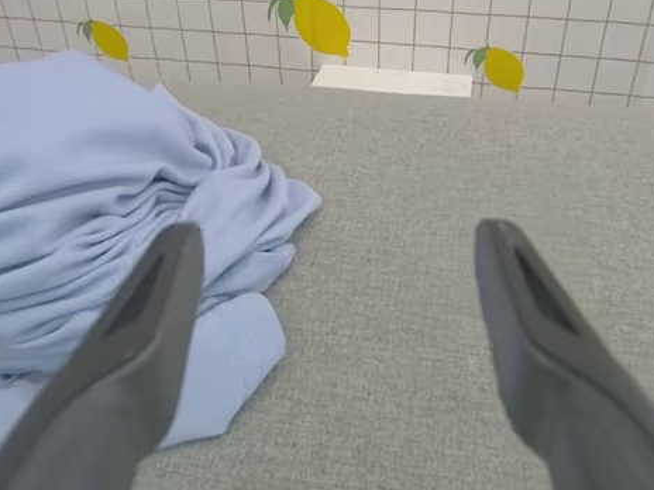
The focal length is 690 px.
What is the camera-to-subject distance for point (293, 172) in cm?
38.1

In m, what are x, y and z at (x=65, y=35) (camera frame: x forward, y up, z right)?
(1.041, 0.329, -0.410)

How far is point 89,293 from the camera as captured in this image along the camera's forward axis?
0.245 m

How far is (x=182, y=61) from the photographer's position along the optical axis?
1036mm

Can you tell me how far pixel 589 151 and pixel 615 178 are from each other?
0.031 metres

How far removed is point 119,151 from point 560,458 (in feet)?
0.735

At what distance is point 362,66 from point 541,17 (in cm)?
25.2

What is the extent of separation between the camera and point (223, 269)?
279mm

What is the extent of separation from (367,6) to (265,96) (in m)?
0.511

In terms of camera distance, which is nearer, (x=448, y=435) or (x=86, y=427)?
(x=86, y=427)

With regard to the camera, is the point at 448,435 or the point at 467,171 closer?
the point at 448,435

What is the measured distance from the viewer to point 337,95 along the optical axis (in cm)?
47.6

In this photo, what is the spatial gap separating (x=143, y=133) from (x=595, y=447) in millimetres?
234

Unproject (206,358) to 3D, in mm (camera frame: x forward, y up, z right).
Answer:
(248, -40, -43)

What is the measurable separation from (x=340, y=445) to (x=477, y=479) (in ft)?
0.155

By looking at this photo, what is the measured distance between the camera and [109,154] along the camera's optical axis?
0.857ft

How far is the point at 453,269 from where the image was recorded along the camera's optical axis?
0.311 meters

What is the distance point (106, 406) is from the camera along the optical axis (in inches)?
3.02

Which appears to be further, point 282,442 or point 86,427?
point 282,442

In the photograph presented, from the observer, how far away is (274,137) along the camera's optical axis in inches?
16.44

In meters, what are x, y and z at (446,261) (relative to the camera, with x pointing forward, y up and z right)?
(0.316, -0.006, 0.054)

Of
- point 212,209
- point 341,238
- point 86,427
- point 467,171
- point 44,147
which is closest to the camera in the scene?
point 86,427

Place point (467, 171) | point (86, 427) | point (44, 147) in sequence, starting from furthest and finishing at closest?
point (467, 171)
point (44, 147)
point (86, 427)
